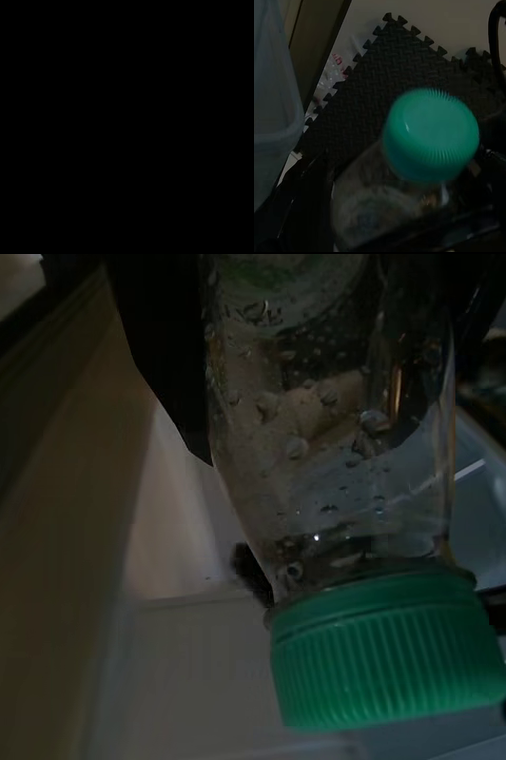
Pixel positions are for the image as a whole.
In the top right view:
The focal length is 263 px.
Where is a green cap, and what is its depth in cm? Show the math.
Location: (431, 134)
Edges: (385, 120), (473, 156)
Apparent size = √((473 - 385)² + (156 - 120)²) = 95 px
Physical size ≈ 3.1 cm
Distance from the camera = focal length · physical size / apparent size = 263 · 3.1 / 95 = 8.6 cm
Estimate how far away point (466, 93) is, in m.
0.81
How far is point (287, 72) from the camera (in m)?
0.23
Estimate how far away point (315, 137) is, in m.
0.84
